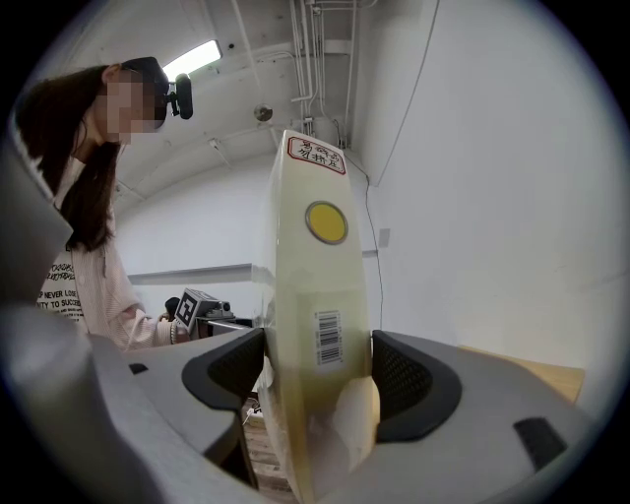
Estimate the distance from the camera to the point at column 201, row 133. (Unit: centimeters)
approximately 130.7cm
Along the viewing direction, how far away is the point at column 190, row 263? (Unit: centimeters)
approximately 139.5cm
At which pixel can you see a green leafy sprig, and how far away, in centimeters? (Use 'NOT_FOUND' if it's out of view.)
NOT_FOUND
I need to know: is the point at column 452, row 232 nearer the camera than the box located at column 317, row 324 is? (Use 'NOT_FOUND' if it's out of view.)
no
